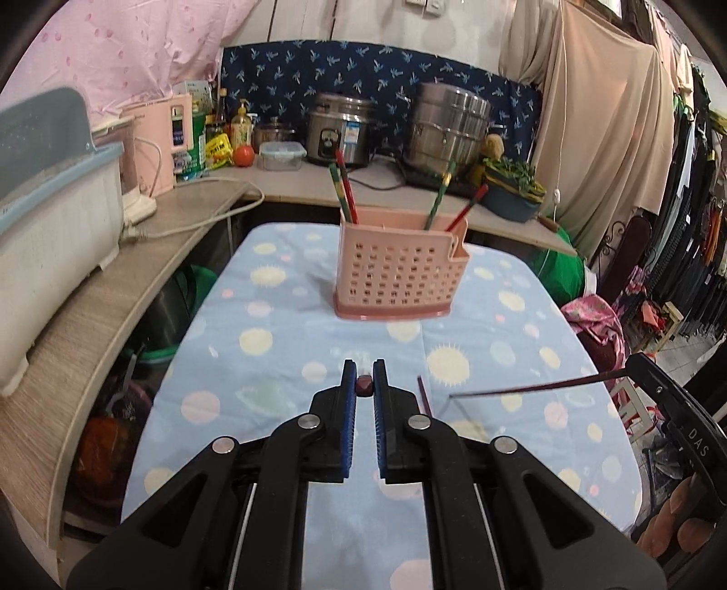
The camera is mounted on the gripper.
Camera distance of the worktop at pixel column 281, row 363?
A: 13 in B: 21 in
A
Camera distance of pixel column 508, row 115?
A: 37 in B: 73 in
A
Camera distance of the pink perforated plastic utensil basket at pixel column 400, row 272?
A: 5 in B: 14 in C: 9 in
B
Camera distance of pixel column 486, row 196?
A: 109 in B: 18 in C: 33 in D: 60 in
C
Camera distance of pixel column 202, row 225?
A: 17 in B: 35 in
A
